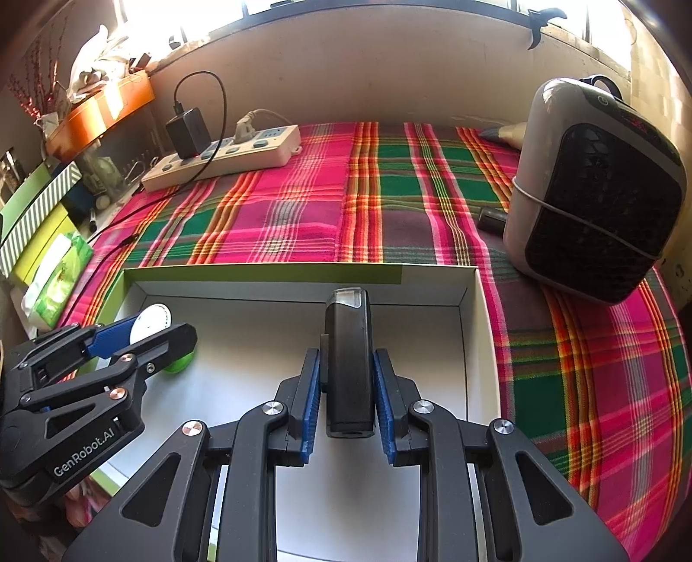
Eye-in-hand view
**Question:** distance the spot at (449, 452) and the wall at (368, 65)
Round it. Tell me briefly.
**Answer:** About 44 centimeters apart.

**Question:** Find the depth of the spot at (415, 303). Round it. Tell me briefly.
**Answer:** About 14 centimeters.

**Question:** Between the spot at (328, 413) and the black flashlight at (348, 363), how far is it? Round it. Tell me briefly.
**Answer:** roughly 2 centimeters

